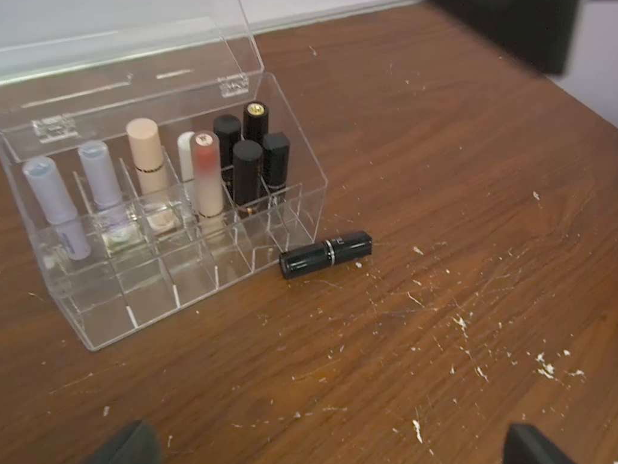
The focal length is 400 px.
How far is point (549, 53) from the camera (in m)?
0.094
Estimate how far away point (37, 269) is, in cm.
29.5
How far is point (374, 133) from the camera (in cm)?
45.6
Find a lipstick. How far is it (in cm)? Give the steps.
Position in the image: (318, 256)
Edges: (280, 268), (371, 239)
Size in pixels = √((371 − 280)² + (268 − 239)²) = 96 px
Actual size ≈ 7.8 cm
Depth = focal length × actual size / size in pixels = 400 × 7.8 / 96 = 32.5 cm
